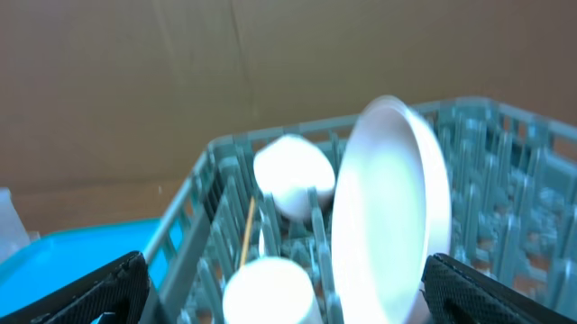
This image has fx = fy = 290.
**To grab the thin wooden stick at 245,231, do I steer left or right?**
left

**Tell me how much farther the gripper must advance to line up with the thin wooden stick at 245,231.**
27.1 cm

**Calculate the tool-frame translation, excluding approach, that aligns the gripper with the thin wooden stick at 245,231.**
left by 6.0 cm / down by 19.9 cm

